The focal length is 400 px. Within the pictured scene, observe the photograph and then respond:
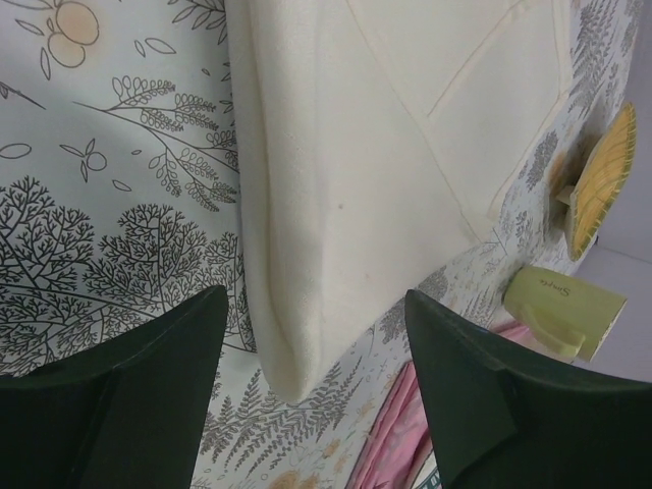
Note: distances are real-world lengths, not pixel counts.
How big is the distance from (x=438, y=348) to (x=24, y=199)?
121 millimetres

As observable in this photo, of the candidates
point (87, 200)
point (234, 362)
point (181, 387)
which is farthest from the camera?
point (234, 362)

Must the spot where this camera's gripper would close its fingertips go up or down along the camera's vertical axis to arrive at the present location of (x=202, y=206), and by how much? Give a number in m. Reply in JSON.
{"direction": "up", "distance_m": 0.034}

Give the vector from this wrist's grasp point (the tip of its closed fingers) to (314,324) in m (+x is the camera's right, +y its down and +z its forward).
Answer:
(0.000, 0.014, 0.019)

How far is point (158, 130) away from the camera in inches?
5.06

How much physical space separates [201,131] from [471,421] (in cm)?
11.9

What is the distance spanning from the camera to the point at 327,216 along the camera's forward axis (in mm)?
183

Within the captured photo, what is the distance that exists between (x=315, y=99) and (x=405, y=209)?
0.123 metres

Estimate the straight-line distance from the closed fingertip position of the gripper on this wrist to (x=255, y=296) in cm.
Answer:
3.8

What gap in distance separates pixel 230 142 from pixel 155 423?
100mm

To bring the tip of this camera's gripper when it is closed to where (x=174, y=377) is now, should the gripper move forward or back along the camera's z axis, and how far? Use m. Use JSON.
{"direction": "back", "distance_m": 0.053}

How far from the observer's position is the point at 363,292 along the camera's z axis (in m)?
0.225

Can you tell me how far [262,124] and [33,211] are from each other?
0.245ft

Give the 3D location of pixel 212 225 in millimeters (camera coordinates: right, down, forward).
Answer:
(-42, -9, 158)

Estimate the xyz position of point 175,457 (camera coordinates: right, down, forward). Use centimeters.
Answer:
(-3.5, 5.1, 9.7)

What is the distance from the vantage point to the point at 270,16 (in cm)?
11.2

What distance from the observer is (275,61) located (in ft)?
0.387

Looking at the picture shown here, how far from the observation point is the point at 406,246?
9.87 inches

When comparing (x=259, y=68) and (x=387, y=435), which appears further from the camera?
(x=387, y=435)

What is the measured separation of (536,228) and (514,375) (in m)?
0.479

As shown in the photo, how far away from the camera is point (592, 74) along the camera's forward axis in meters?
0.398

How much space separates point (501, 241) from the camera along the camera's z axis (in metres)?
0.412

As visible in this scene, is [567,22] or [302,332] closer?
[302,332]

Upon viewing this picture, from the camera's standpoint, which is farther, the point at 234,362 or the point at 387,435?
the point at 387,435

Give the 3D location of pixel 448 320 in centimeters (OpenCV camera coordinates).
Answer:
(3.6, 2.0, 10.8)

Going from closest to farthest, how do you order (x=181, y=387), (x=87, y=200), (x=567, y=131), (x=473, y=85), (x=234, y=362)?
1. (x=181, y=387)
2. (x=87, y=200)
3. (x=234, y=362)
4. (x=473, y=85)
5. (x=567, y=131)

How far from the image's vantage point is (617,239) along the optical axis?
2.698ft
